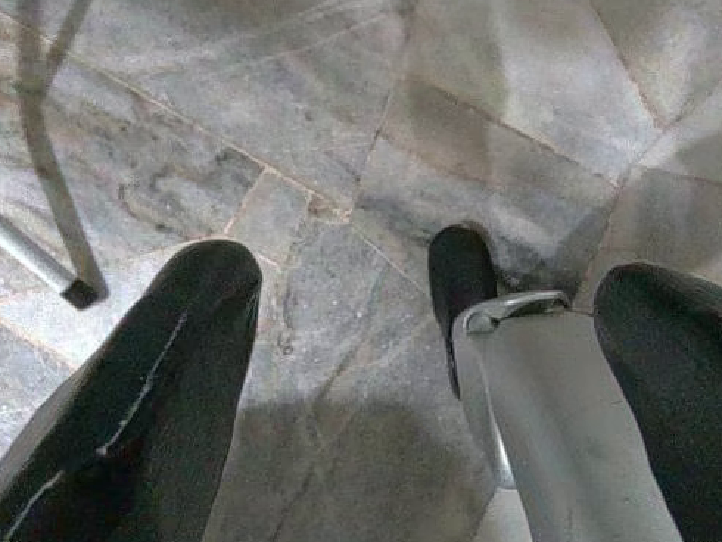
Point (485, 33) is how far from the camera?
621 mm
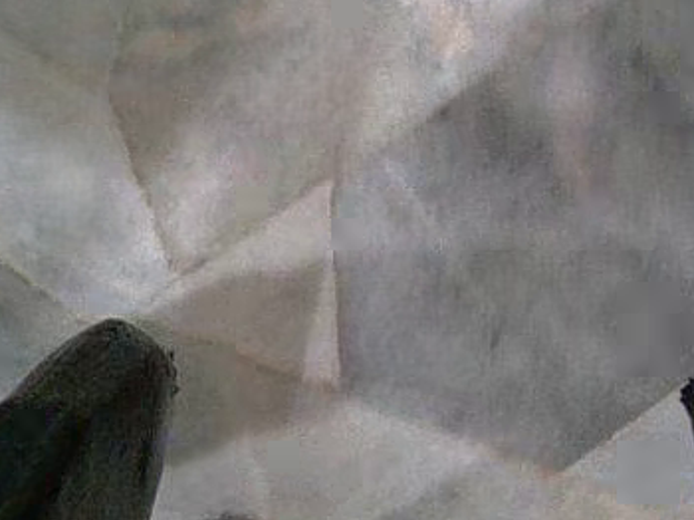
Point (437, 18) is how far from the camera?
679 mm
